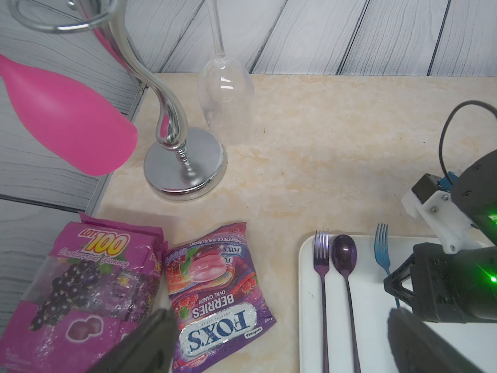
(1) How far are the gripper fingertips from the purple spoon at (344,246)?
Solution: roughly 26.0 centimeters
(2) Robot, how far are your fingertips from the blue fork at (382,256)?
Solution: roughly 29.2 centimeters
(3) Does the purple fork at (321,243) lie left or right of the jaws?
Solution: right
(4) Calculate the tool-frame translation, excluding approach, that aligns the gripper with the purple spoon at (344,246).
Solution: 10.4 centimeters right, then 13.7 centimeters down
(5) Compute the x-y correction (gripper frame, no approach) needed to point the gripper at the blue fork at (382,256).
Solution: 16.1 centimeters right, then 15.0 centimeters down
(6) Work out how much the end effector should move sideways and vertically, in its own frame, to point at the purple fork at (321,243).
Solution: 7.3 centimeters right, then 13.9 centimeters down
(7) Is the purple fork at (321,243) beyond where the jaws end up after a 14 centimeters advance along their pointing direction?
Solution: yes
